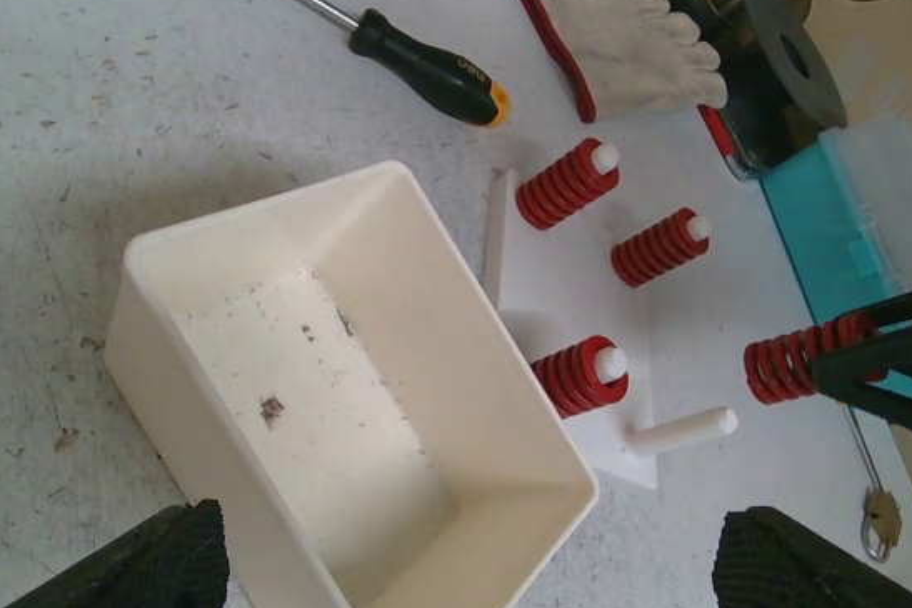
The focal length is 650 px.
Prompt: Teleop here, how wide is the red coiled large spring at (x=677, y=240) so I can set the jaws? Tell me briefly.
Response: The red coiled large spring at (x=677, y=240) measures 0.027 m across.

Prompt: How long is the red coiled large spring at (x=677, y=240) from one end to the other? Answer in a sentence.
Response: The overall length of the red coiled large spring at (x=677, y=240) works out to 0.064 m.

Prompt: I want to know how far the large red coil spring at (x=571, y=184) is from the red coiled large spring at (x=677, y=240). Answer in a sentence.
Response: The large red coil spring at (x=571, y=184) and the red coiled large spring at (x=677, y=240) are 0.077 m apart.

